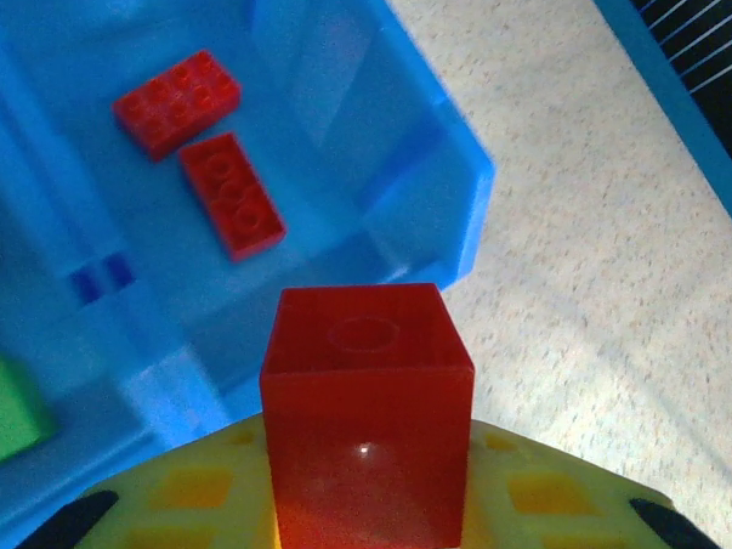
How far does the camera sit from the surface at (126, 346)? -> ~139 millimeters
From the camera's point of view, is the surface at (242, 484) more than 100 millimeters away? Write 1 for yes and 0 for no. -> 0
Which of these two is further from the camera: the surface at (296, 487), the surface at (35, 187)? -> the surface at (35, 187)
